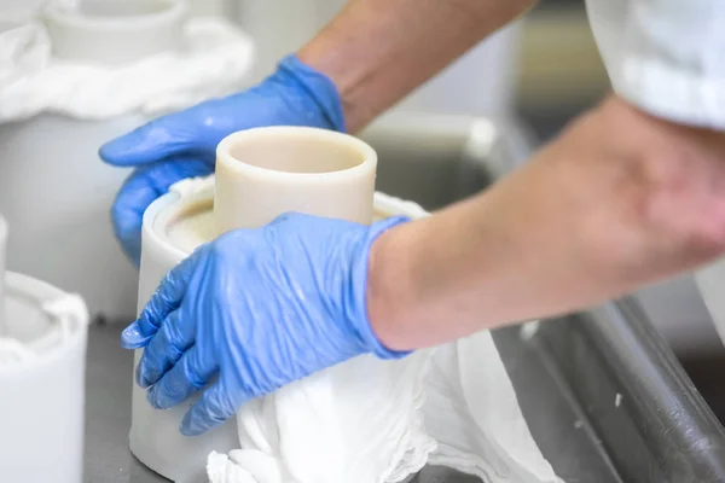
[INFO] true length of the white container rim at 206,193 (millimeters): 193
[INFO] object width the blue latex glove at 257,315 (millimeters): 96
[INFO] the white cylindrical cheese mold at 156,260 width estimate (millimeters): 193
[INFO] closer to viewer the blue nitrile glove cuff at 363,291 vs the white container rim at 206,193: blue nitrile glove cuff
